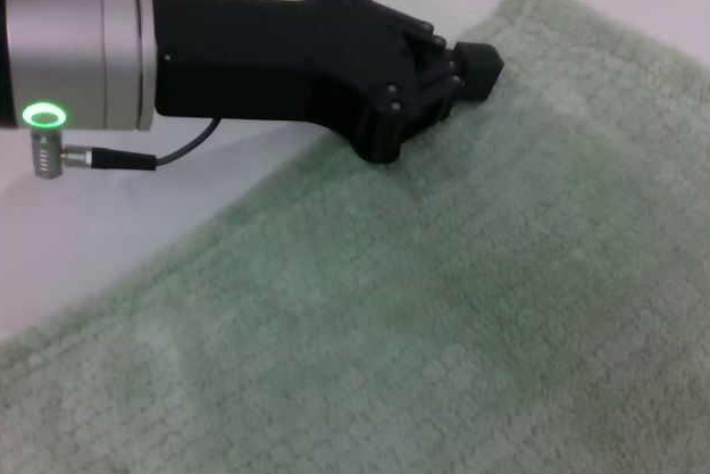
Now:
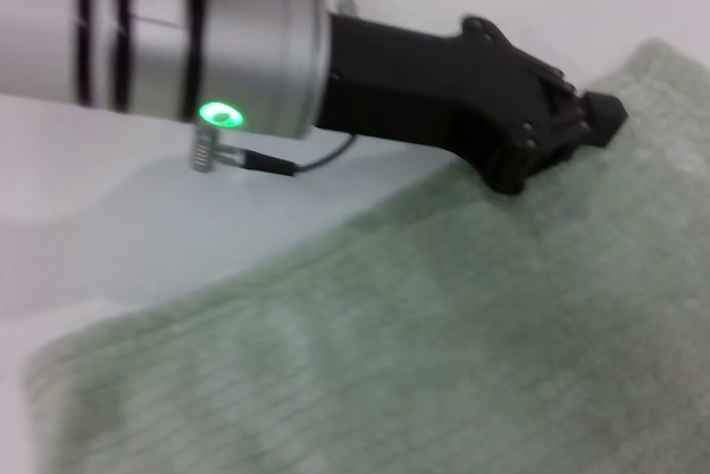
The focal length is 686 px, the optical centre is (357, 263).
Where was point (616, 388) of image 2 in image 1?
[507, 357]
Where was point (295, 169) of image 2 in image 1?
[157, 162]
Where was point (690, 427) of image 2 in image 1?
[587, 390]
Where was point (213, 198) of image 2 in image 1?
[73, 210]
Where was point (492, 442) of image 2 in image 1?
[380, 436]
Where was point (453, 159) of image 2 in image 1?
[325, 132]
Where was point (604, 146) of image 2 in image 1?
[483, 98]
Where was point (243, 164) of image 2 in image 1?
[91, 164]
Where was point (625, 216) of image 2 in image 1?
[505, 170]
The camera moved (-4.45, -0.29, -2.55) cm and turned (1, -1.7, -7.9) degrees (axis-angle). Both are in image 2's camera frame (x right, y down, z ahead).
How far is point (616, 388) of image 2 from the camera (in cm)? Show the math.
In image 1: (507, 357)
Lens distortion: small
With the camera's turn undone = (507, 357) rotated by (-1, 1.7, 7.9) degrees = (514, 391)
Disparity in x = 514 - 616 = -102 px
Pixels from centre = 514 - 357 = 157 px
Depth = (focal length * move right - pixels from centre * move ahead) / disparity = (686 * (-4.45) - 157 * (-2.55)) / (-102) = (-3052.7 - (-400.35)) / (-102) = -2652.35 / (-102) = 26.0 cm
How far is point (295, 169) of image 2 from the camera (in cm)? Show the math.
In image 1: (157, 162)
Lens distortion: small
With the camera's turn undone = (157, 162) rotated by (-1, 1.7, 7.9) degrees = (194, 150)
Disparity in x = 194 - 295 = -101 px
Pixels from centre = 194 - 357 = -163 px
Depth = (focal length * move right - pixels from centre * move ahead) / disparity = (686 * (-4.45) - (-163) * (-2.55)) / (-101) = (-3052.7 - 415.65) / (-101) = -3468.35 / (-101) = 34.3 cm
